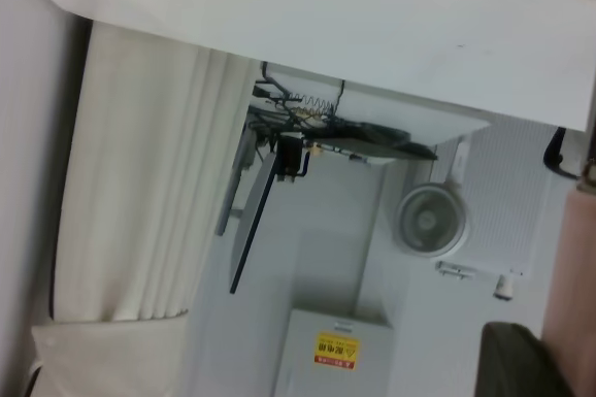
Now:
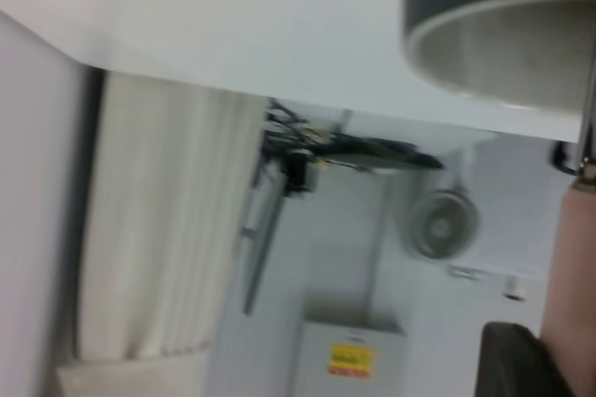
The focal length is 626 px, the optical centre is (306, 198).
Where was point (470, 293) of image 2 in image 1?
[458, 288]
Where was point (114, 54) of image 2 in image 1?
[100, 1]
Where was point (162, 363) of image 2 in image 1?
[138, 327]
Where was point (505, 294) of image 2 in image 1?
[494, 293]
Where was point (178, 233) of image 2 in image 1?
[161, 195]
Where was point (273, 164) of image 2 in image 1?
[266, 145]
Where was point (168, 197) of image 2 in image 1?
[152, 157]
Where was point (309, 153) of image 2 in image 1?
[302, 136]
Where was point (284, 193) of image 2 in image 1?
[276, 176]
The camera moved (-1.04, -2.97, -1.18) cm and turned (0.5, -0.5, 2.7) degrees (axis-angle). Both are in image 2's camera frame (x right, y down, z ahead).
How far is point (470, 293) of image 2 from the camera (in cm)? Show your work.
Match in image 1: (458, 288)
Lens distortion: small
Without the rotation = (458, 288) rotated by (-0.5, 0.5, -2.7) degrees = (468, 286)
Disparity in y = 286 - 293 = -7 px, too small to triangulate
Depth by eye: about 296.1 cm
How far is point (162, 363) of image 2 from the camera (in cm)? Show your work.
Match in image 1: (138, 327)
Lens distortion: small
Without the rotation = (138, 327) rotated by (-0.5, 0.5, -2.7) degrees = (150, 340)
Disparity in y = 340 - 363 = -23 px
Pixels from centre = 340 - 198 = 142 px
Depth = (focal length * move down - pixels from centre * move ahead) / disparity = (626 * (-2.97) - 142 * (-1.18)) / (-23) = (-1859.22 - (-167.56)) / (-23) = -1691.66 / (-23) = 73.6 cm
